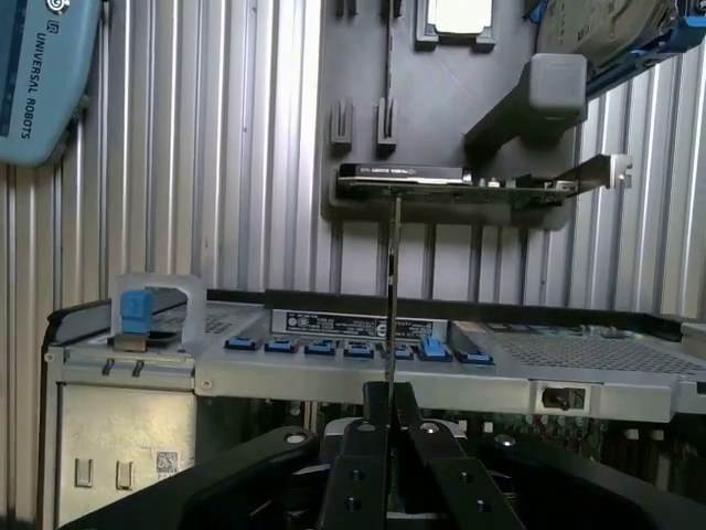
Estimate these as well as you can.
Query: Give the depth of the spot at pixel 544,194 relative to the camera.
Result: 29.1 cm
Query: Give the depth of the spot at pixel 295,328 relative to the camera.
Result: 35.5 cm
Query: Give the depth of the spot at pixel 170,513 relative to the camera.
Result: 7.3 cm
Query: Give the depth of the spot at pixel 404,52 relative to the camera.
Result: 35.1 cm
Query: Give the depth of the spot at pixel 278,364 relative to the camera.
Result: 20.2 cm
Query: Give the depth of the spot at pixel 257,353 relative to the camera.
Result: 21.7 cm
